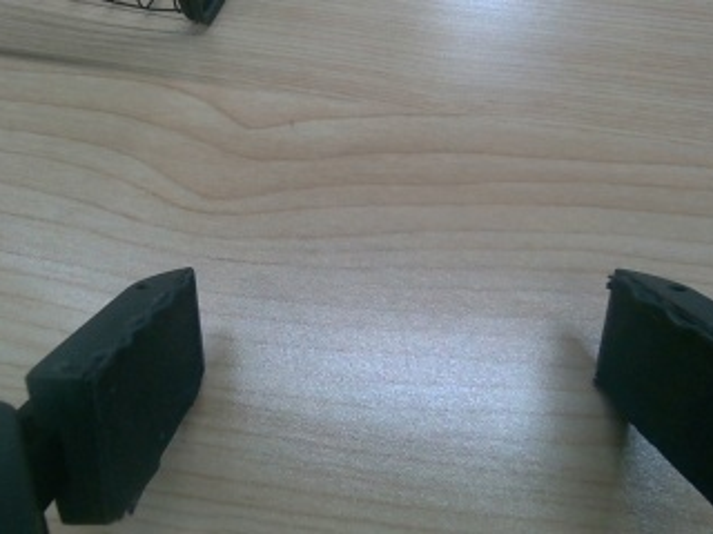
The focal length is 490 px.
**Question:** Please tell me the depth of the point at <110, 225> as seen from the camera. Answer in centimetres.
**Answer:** Approximately 12.0 centimetres

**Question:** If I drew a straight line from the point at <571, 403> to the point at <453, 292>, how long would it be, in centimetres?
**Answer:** Approximately 3.4 centimetres

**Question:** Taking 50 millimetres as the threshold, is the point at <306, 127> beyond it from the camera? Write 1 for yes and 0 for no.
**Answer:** 1

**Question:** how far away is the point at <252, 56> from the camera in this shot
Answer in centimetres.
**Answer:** Approximately 14.9 centimetres

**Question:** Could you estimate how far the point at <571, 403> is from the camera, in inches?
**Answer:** Approximately 3.9 inches

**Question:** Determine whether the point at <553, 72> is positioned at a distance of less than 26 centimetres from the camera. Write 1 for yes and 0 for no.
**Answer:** 1

